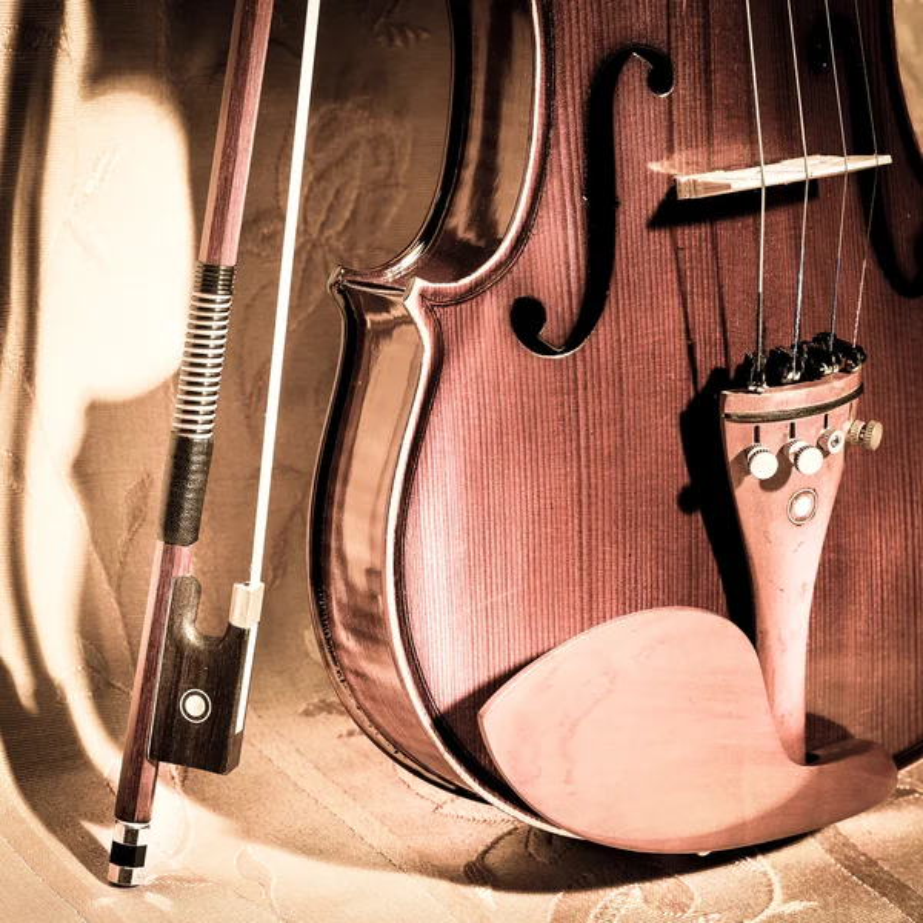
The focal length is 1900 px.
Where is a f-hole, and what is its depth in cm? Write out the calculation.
Pixel: (596, 205)
Edge pixels: (553, 353), (639, 45)
Size in pixels = √((639 - 553)² + (353 - 45)²) = 320 px
Physical size ≈ 7.2 cm
Distance from the camera = focal length · physical size / size in pixels = 1900 · 7.2 / 320 = 42.8 cm
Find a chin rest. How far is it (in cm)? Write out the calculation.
Pixel: (668, 740)
Edge pixels: (486, 703), (893, 789)
Size in pixels = √((893 - 486)² + (789 - 703)²) = 416 px
Physical size ≈ 9.5 cm
Distance from the camera = focal length · physical size / size in pixels = 1900 · 9.5 / 416 = 43.4 cm
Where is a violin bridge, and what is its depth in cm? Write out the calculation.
Pixel: (774, 174)
Edge pixels: (677, 188), (889, 157)
Size in pixels = √((889 - 677)² + (188 - 157)²) = 214 px
Physical size ≈ 4.9 cm
Distance from the camera = focal length · physical size / size in pixels = 1900 · 4.9 / 214 = 43.5 cm
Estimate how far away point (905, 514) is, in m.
0.484
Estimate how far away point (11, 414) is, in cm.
47.1
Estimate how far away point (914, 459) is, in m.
0.483
